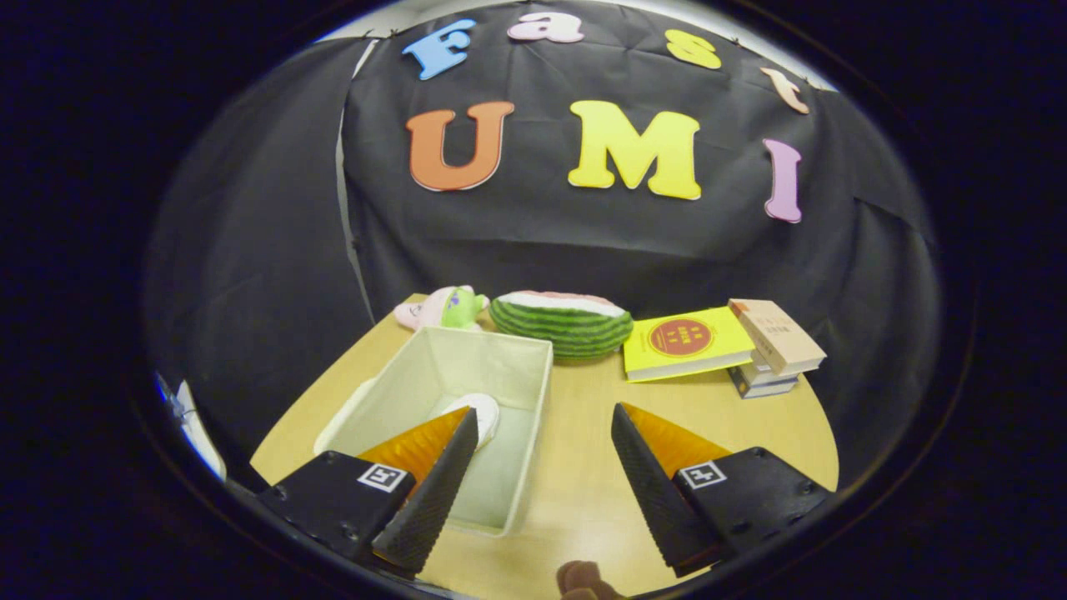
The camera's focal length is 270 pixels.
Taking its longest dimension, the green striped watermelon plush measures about 285mm.
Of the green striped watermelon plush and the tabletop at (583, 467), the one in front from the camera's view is the tabletop.
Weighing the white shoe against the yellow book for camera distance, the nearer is the white shoe.
